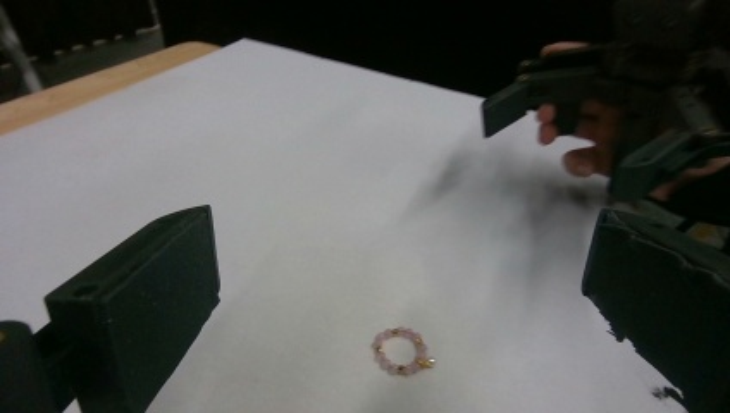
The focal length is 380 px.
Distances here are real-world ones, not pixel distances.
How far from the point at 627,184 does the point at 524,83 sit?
0.364 ft

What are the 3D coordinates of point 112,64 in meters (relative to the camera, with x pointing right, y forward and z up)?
(-1.279, 1.878, 0.723)

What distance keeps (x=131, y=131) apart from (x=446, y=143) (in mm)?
291

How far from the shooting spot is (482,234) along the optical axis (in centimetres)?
27.5

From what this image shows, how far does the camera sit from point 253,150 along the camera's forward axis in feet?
1.074

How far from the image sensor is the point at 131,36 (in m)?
2.160

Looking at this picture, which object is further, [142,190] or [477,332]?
[142,190]

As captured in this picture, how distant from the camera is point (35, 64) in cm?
179.3

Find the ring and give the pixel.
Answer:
(400, 350)

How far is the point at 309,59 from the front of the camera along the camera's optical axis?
0.504m

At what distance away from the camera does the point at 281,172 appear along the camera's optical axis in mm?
306

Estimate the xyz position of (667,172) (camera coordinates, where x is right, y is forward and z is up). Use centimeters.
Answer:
(14.8, 18.2, 1.7)

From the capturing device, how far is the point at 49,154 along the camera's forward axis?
29.4 centimetres

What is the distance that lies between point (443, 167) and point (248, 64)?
29.3cm

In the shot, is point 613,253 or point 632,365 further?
point 632,365

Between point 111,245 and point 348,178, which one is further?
point 348,178

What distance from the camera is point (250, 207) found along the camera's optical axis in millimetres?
271

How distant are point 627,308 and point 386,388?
0.449 ft
